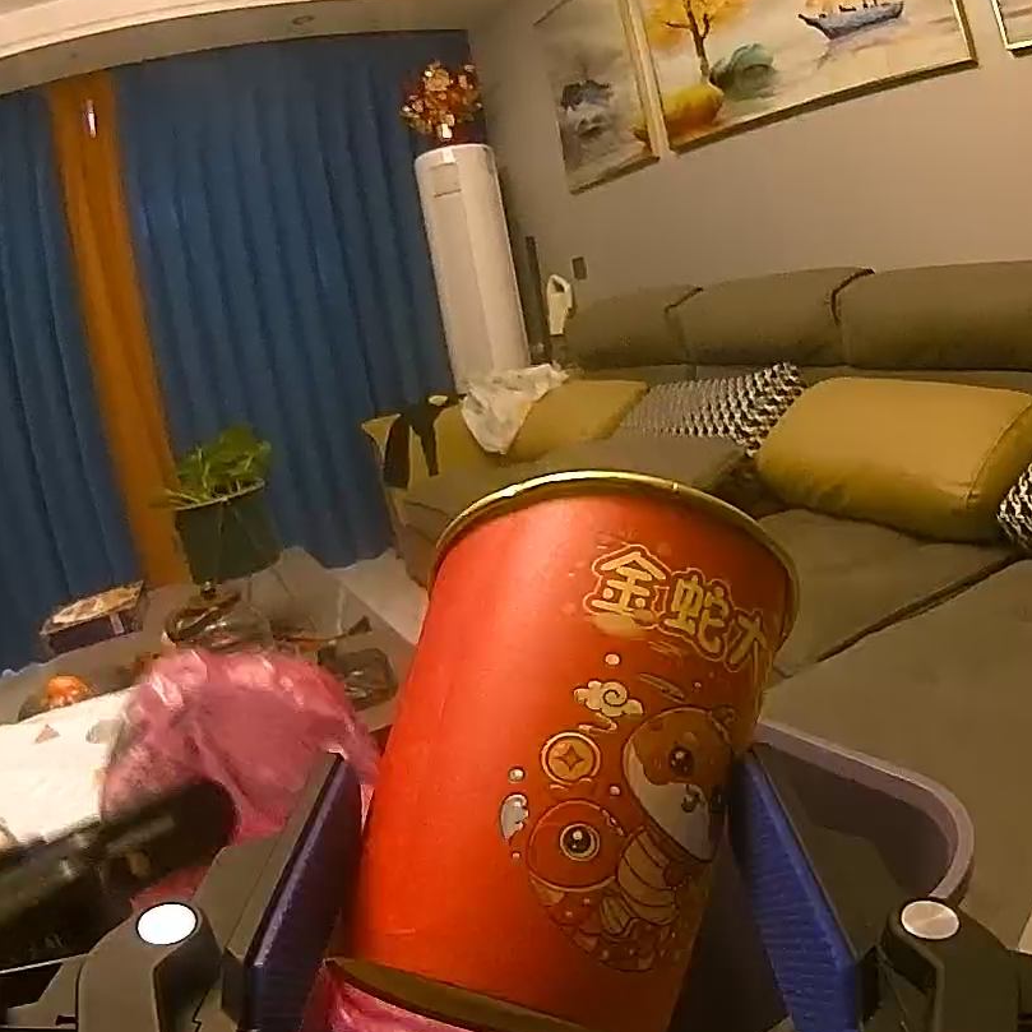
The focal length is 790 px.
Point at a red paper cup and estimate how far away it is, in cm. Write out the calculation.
Position in the image: (609, 621)
Endpoints: (398, 709), (723, 795)
Size in pixels = sqrt((723 - 398)^2 + (795 - 709)^2) = 336 px
Physical size ≈ 5.0 cm
Distance from the camera = focal length * physical size / size in pixels = 790 * 5.0 / 336 = 11.8 cm
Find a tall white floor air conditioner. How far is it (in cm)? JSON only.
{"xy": [459, 184], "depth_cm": 293.5}
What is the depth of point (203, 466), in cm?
137.0
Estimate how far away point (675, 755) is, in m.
0.11
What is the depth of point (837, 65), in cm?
163.2
